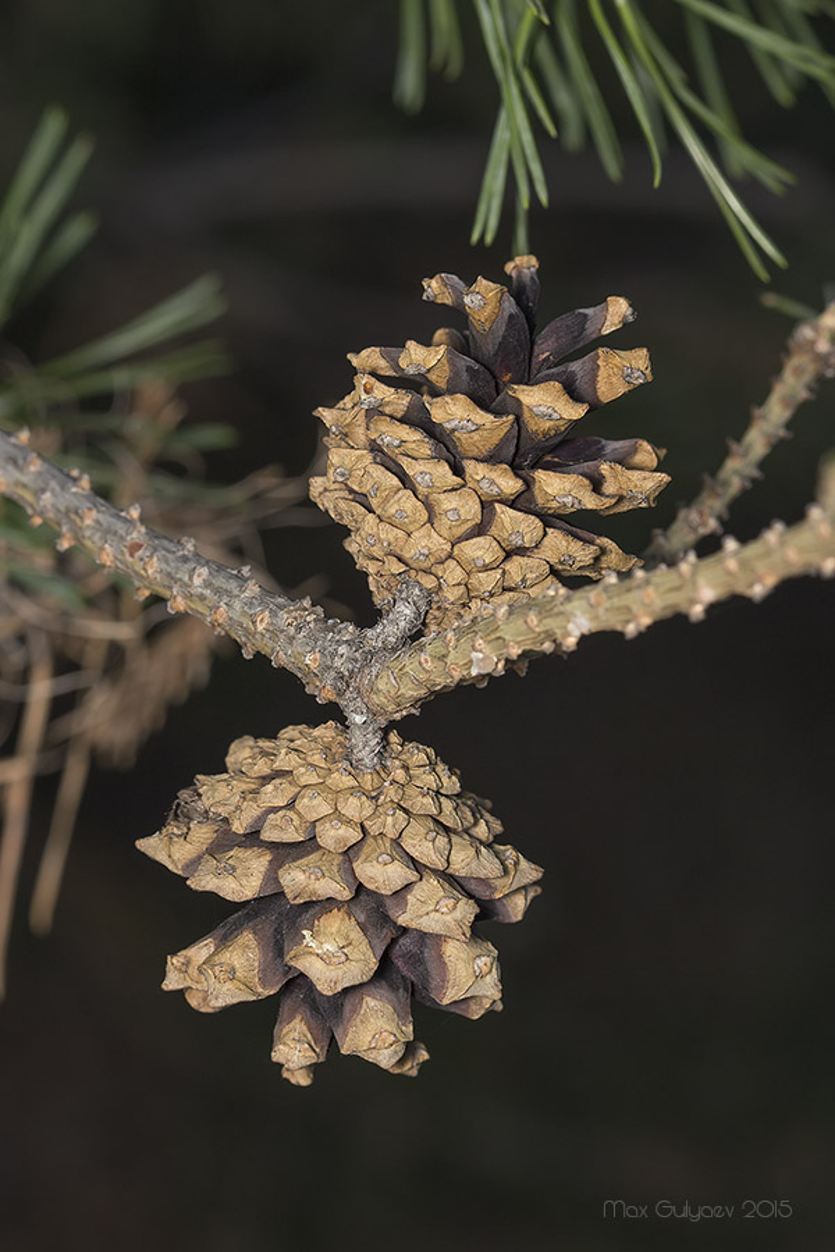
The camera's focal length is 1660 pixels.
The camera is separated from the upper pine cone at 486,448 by 20.4 centimeters.
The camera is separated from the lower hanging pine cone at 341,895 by 19.9 centimeters.
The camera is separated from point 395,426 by 20.5 centimeters.
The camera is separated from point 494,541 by 20.5 centimeters.
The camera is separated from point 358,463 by 20.9 centimeters.
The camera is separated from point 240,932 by 20.5 centimeters.
